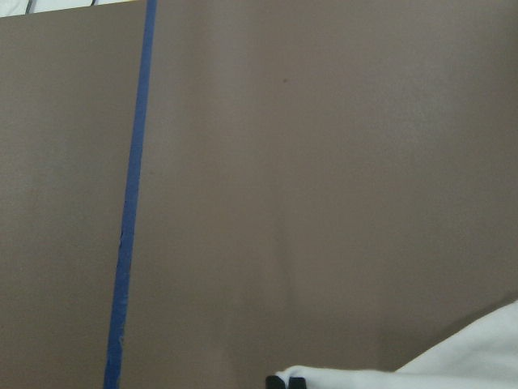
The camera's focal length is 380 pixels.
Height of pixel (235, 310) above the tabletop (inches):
0.0
